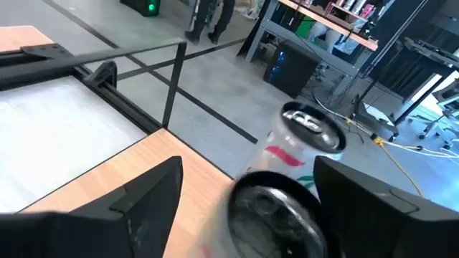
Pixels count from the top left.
(1) I need to know whether the dark-topped can seen at x=276, y=208 is less than 60 millimetres from the hand's fingertips. Answer yes or no.
Solution: Yes
